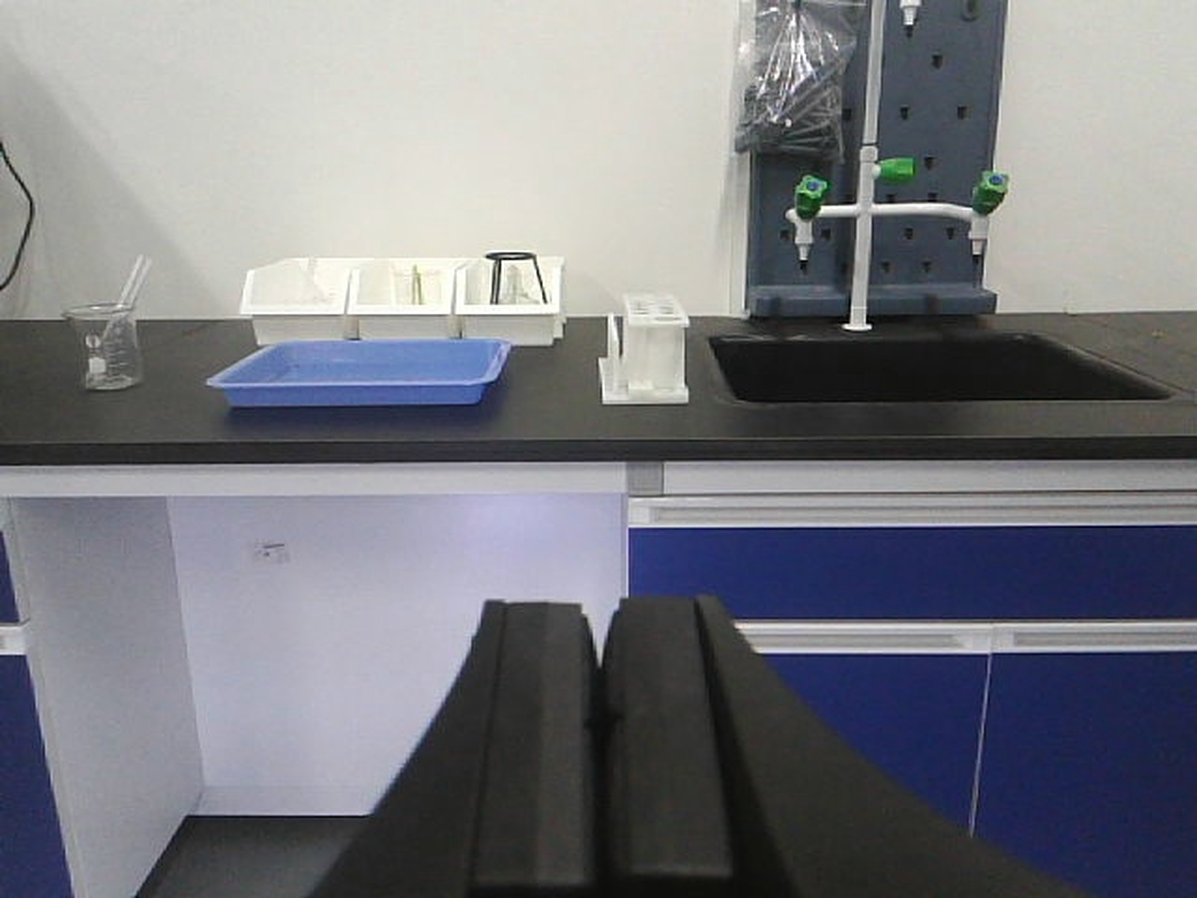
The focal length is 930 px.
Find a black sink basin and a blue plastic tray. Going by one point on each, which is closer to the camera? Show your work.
Black sink basin: at (986, 365), depth: about 142.4 cm
Blue plastic tray: at (281, 384), depth: about 103.7 cm
Depths: 103.7 < 142.4
Closer to the camera: blue plastic tray
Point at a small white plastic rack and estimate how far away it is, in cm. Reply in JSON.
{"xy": [642, 373], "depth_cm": 107.4}
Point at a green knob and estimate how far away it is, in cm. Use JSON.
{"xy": [992, 188], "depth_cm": 123.2}
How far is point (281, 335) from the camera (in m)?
1.400
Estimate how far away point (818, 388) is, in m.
1.443
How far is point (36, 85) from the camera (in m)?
1.570
